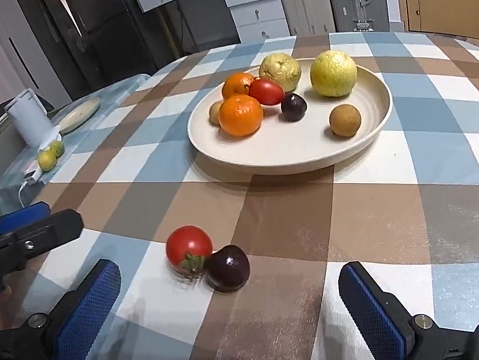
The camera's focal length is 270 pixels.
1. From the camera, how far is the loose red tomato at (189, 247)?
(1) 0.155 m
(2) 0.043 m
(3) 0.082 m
(1) 0.155 m
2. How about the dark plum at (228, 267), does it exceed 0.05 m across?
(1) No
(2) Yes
(1) No
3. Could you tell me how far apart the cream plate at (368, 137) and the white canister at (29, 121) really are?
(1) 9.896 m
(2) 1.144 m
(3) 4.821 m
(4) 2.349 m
(2) 1.144 m
